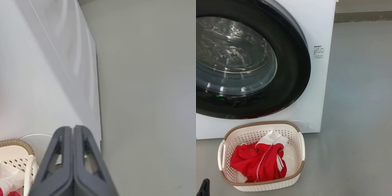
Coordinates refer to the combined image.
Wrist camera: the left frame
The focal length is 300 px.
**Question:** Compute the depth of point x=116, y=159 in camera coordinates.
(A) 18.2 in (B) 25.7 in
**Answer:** (B) 25.7 in

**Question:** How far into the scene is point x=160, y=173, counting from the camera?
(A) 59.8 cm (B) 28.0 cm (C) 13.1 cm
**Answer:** (A) 59.8 cm

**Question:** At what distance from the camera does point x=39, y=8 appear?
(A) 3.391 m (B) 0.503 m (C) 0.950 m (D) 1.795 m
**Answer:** (B) 0.503 m

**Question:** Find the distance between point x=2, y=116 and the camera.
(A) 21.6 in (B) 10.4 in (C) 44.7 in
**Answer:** (A) 21.6 in

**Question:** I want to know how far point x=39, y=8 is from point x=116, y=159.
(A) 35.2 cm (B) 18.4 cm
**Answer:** (A) 35.2 cm

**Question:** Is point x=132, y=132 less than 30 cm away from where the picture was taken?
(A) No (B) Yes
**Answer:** (A) No

